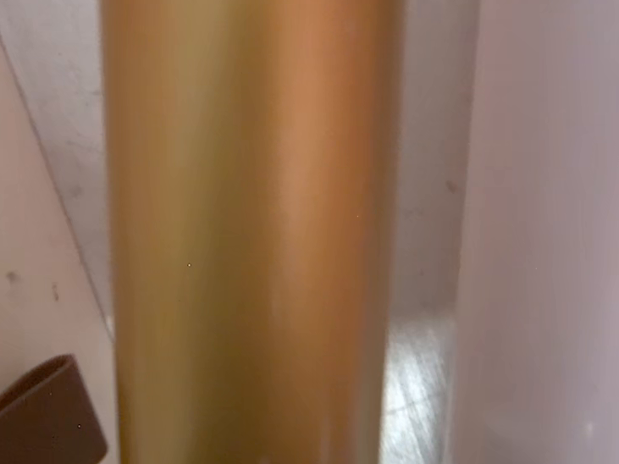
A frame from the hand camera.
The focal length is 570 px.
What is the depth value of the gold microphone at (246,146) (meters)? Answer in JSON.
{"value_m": 0.058}
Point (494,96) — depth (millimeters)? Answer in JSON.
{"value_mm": 101}
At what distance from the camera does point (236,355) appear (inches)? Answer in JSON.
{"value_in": 2.5}
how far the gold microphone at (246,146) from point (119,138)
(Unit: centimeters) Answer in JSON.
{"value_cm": 1.5}
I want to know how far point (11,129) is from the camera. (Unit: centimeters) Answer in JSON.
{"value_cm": 12.4}
